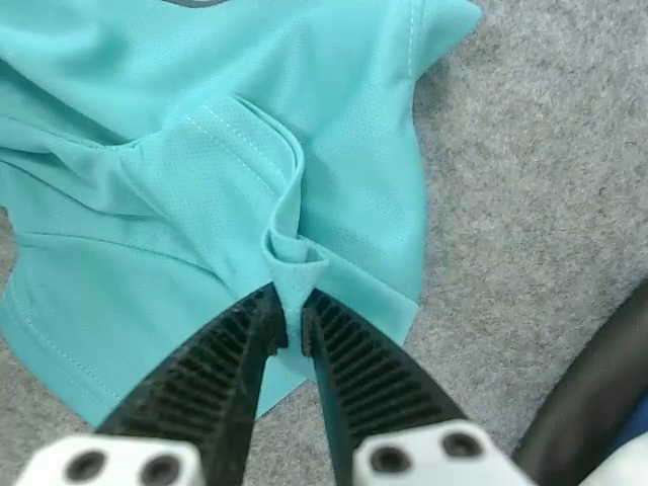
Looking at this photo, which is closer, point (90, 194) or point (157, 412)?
point (157, 412)

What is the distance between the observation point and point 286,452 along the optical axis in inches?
8.14

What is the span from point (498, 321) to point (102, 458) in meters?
0.174

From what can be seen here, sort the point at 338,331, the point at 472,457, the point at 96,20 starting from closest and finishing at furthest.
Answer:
the point at 472,457, the point at 338,331, the point at 96,20

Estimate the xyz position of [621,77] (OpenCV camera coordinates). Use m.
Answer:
(0.125, -0.066, 0.189)

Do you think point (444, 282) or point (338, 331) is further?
point (444, 282)

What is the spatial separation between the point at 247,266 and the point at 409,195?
0.064 metres

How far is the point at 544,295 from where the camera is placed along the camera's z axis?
0.204 metres

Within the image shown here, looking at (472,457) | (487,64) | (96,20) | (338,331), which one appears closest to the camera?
(472,457)

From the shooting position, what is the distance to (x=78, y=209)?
0.567ft

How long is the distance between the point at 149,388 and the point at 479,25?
173 mm

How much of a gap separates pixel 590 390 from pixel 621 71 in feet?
0.447

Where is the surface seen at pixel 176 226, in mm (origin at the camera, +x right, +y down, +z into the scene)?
(-52, -4, 169)

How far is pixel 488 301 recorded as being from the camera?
0.202 metres

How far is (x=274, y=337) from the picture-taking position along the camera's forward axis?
0.125 meters

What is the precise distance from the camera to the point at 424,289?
19.8 centimetres

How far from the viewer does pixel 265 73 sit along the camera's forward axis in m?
0.164

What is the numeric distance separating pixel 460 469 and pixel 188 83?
150 mm

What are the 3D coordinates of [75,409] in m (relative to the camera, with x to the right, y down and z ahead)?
(-0.099, 0.070, 0.188)

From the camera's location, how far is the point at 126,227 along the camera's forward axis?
175 millimetres

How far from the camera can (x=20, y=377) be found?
0.622 ft

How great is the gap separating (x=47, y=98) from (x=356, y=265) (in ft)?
0.418

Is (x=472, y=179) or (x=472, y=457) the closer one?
(x=472, y=457)
